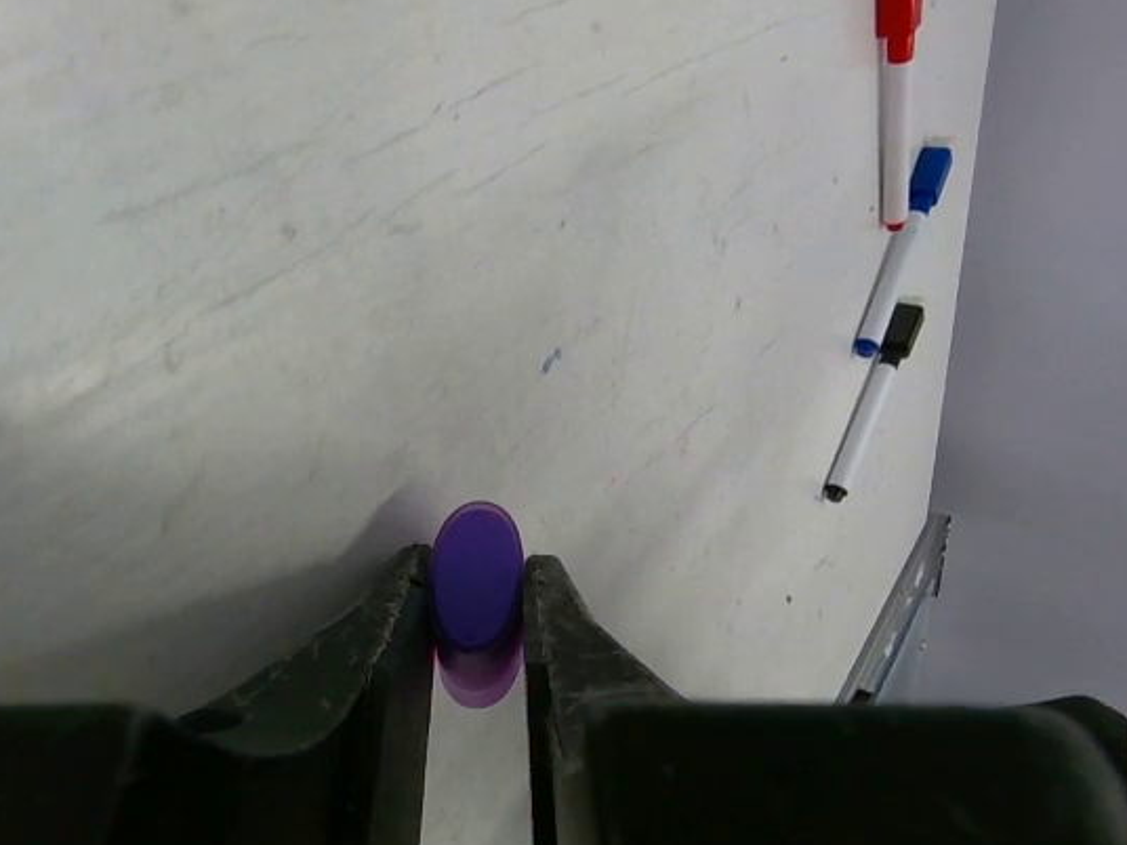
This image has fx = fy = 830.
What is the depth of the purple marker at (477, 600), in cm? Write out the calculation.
Physical span ≈ 3.6 cm
Endpoints: (477, 503), (477, 707)
Span in the image = 707 - 503 = 204 px
Distance from the camera = focal length * physical span / span in the image = 830 * 3.6 / 204 = 14.6 cm
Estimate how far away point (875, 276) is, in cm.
35.7
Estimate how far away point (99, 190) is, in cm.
9.3
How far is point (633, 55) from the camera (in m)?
0.172
